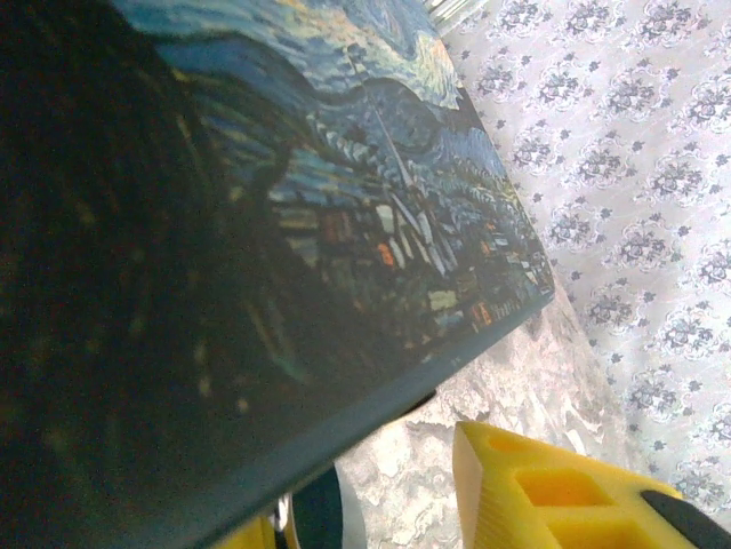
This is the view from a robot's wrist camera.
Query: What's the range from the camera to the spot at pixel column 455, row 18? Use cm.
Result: The depth is 64.2 centimetres.
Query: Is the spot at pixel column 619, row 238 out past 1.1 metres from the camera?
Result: No
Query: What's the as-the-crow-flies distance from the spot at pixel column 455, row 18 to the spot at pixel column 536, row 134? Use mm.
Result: Somewhere around 209 millimetres.
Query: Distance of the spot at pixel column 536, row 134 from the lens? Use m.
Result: That's 0.606 metres.
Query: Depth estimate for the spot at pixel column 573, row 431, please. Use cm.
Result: It's about 33.6 centimetres away.
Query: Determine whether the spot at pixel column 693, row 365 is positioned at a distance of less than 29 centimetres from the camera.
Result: No
